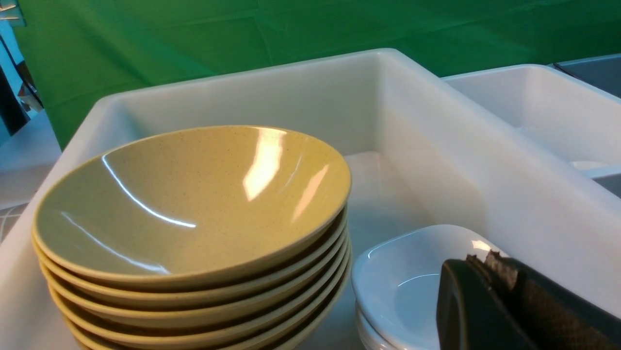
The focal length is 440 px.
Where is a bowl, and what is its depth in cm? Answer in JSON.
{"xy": [190, 209], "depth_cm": 40.8}
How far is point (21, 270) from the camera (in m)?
0.292
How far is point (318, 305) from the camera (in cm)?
29.6
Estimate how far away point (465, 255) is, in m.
0.371
